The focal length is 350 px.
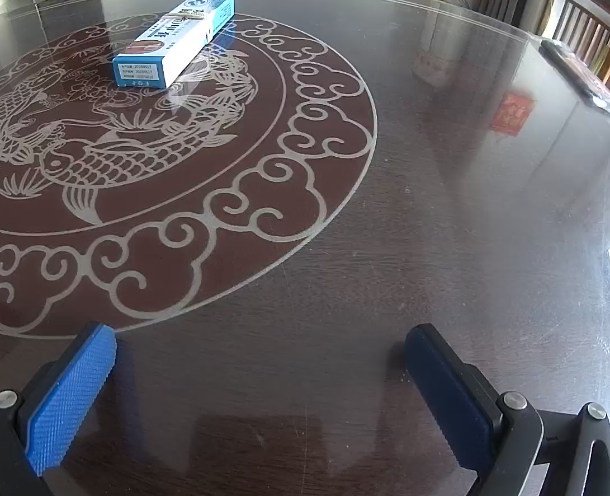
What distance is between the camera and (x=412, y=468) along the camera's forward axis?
0.09 metres

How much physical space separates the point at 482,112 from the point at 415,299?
0.17 meters

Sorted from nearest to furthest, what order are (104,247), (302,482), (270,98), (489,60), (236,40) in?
(302,482) < (104,247) < (270,98) < (236,40) < (489,60)

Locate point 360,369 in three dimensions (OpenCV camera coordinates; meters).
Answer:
(0.019, 0.040, 0.109)

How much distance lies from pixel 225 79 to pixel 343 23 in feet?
0.51

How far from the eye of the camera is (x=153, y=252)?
0.12 meters

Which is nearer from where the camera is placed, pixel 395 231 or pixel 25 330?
pixel 25 330

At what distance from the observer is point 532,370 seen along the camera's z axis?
0.11 meters

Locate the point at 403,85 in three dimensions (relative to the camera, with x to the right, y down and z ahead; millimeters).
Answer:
(72, -110, 213)

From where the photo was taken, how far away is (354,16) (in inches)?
11.27

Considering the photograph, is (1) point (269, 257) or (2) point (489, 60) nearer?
(1) point (269, 257)

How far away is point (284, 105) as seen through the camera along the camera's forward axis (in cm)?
18.2

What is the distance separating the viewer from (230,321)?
0.11 metres

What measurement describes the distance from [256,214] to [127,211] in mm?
56

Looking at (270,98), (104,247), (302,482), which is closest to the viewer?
(302,482)

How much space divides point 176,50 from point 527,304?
9.31 inches

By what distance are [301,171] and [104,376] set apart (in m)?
0.12

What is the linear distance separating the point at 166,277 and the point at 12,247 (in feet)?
0.27

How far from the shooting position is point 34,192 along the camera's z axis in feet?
0.43

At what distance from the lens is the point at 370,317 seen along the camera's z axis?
120 mm

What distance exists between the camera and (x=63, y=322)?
102 millimetres

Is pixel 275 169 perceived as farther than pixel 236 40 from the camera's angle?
No

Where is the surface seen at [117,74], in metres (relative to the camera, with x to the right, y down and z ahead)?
(-0.118, -0.112, 0.178)
